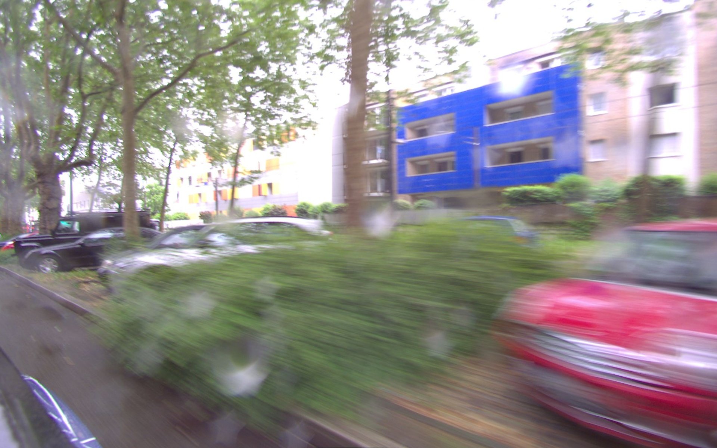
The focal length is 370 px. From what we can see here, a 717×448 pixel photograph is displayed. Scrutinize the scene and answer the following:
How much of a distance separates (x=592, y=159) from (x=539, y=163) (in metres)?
3.10

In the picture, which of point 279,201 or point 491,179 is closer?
point 491,179

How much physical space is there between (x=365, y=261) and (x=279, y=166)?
40.2 m

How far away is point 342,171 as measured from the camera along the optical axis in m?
34.4

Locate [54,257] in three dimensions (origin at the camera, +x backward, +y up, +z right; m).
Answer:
(-11.75, -1.07, -9.41)

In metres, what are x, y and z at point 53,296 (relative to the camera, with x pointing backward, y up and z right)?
(-7.71, -1.48, -6.19)

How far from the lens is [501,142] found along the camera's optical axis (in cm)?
2477

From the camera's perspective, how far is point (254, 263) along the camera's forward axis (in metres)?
4.71

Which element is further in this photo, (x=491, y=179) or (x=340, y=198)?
(x=340, y=198)

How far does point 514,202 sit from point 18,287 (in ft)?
70.6

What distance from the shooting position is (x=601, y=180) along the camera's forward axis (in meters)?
22.5

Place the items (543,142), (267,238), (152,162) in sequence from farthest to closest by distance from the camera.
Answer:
(152,162) → (543,142) → (267,238)

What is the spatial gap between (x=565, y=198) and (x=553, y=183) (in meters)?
3.55

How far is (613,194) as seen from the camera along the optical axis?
728 inches

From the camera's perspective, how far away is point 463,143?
26506mm

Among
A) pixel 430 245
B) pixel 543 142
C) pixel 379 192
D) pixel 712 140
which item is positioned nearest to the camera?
pixel 430 245

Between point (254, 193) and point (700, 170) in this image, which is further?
point (254, 193)

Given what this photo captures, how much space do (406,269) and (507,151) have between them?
24.2m

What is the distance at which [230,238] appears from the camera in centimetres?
523

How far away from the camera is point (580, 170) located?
21.8m

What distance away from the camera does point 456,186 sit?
88.3 feet

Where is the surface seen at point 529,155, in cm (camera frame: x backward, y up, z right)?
(-2510, 440, 1190)

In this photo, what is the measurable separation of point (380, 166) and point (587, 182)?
56.8ft
